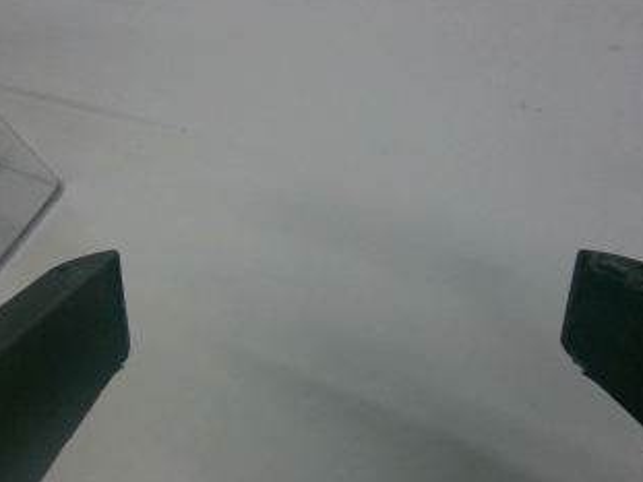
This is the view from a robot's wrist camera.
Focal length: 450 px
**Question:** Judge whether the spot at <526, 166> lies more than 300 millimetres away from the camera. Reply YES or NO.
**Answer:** NO

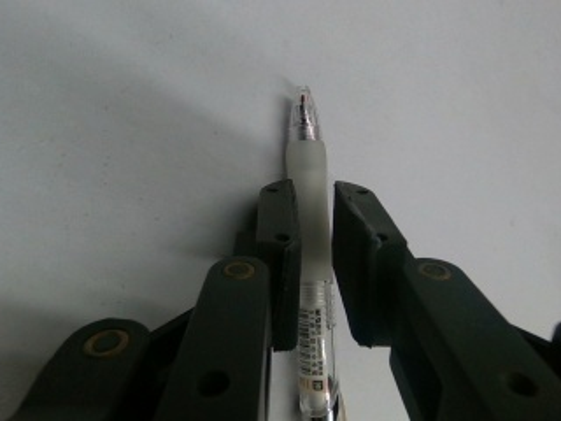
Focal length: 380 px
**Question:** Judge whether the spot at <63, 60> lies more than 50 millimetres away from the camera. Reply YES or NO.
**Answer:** YES

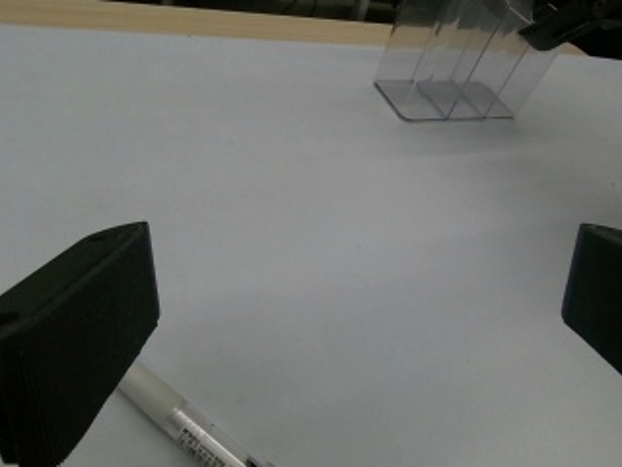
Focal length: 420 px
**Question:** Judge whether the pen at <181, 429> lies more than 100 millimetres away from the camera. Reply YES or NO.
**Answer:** YES

